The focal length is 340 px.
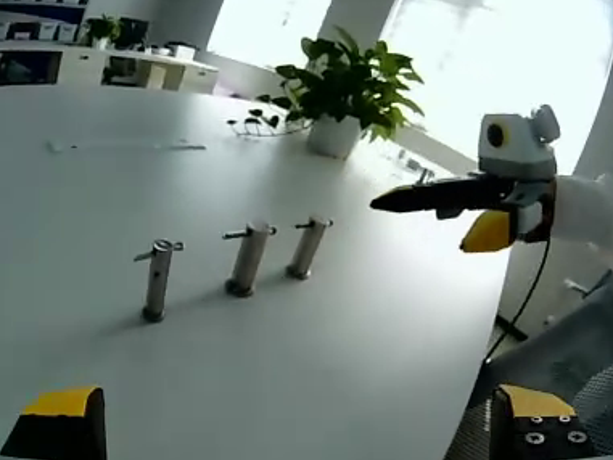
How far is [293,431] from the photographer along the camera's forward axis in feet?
0.61

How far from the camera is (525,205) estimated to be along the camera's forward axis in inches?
9.75

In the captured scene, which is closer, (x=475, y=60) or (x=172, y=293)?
(x=172, y=293)

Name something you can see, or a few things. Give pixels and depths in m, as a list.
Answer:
- potted plant (348, 94): 0.817 m

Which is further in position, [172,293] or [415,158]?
[415,158]

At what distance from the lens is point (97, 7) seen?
3.56 m

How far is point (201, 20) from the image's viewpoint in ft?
12.45

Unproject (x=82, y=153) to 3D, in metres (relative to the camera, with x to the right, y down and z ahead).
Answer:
(-0.326, -0.117, 0.414)

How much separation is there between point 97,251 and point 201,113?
72.4 cm

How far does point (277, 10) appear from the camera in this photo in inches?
124.87

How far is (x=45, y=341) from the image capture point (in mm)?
163

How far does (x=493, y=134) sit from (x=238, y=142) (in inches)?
22.39

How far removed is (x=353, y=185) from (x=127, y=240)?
1.771ft

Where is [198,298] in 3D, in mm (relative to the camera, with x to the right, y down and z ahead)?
(-87, 55, 263)

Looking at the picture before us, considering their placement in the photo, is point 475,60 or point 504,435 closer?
point 504,435

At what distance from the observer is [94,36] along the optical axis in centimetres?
239.6

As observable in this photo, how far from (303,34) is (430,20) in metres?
1.33

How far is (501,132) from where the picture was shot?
0.886 ft
